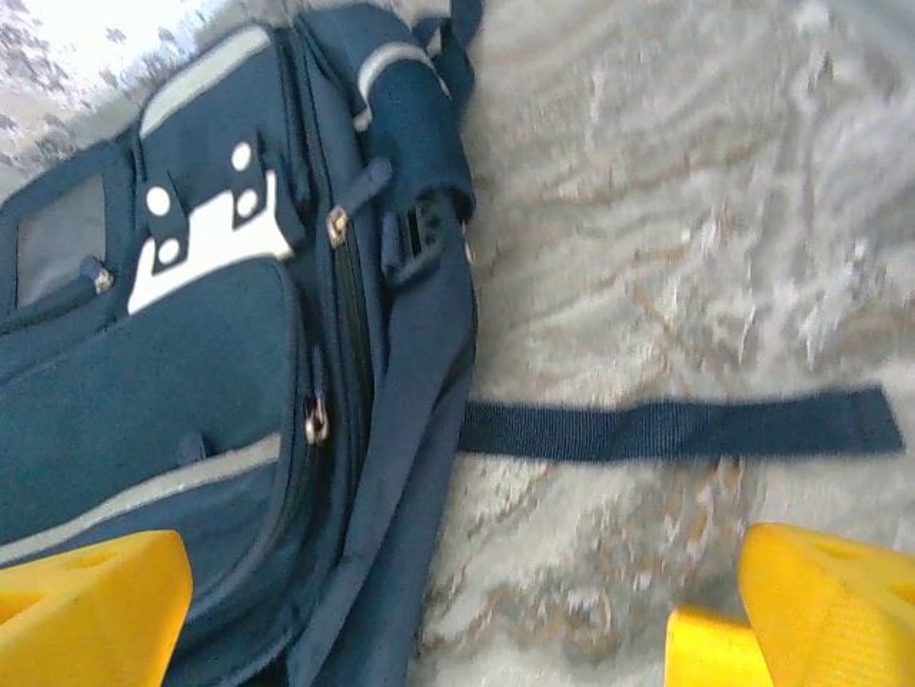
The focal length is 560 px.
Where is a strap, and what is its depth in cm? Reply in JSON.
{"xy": [831, 422], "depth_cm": 19.1}
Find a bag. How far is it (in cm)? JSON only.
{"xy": [239, 307], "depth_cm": 24.8}
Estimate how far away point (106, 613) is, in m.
0.07
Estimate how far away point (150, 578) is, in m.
0.08
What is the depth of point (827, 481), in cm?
18.6
